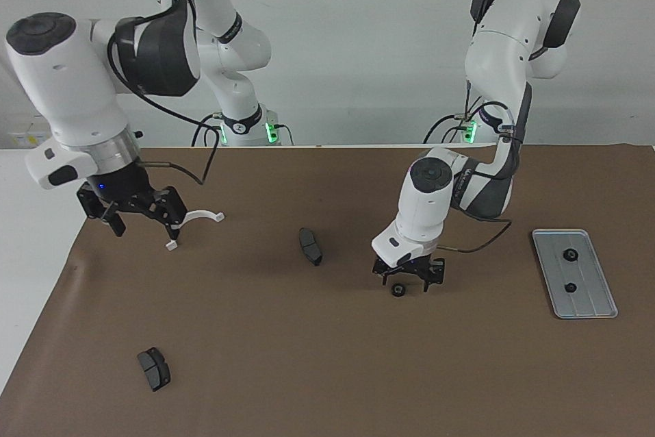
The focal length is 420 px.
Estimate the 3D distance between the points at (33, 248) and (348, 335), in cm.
79.5
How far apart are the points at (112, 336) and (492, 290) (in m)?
0.839
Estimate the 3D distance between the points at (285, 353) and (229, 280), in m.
0.228
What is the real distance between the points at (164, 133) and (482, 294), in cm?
168.9
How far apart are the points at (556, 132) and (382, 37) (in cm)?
102.1
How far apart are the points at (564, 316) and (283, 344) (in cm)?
61.9
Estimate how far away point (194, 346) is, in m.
0.881
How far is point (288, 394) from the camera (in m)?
0.830
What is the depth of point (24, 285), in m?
0.952
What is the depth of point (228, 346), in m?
0.883
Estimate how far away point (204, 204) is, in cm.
110.5
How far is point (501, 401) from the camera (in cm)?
82.8
